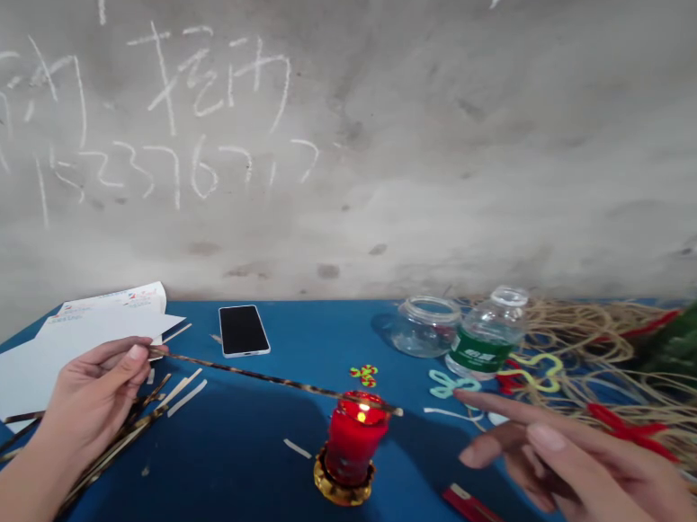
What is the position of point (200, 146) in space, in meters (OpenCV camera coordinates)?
(-0.247, -0.263, 0.442)

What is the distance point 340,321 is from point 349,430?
34.8 cm

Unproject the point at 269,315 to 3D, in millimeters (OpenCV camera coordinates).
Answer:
(-153, 145, 540)

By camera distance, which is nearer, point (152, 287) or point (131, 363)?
point (131, 363)

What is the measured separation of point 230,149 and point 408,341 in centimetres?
53.1

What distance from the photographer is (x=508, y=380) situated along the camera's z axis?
47.0cm

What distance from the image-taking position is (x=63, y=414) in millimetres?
161

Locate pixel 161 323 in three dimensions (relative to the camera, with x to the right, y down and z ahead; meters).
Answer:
(-0.325, 0.150, 0.427)

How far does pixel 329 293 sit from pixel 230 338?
0.284m

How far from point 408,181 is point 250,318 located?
442mm

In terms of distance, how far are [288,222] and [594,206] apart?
1.772ft

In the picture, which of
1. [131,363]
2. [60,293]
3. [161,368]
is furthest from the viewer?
[60,293]

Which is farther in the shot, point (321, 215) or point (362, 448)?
point (321, 215)

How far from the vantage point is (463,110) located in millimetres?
517

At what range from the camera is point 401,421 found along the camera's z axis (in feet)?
1.238

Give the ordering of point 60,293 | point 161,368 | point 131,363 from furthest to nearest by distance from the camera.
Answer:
point 60,293 > point 161,368 > point 131,363

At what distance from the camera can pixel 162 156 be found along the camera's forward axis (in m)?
0.430

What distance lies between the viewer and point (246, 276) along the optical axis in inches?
23.74

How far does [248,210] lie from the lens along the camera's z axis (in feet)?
1.717

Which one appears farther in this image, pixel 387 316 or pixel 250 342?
pixel 387 316

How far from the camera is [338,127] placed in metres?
0.485

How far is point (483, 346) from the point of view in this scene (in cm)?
42.8

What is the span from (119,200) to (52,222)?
171 mm
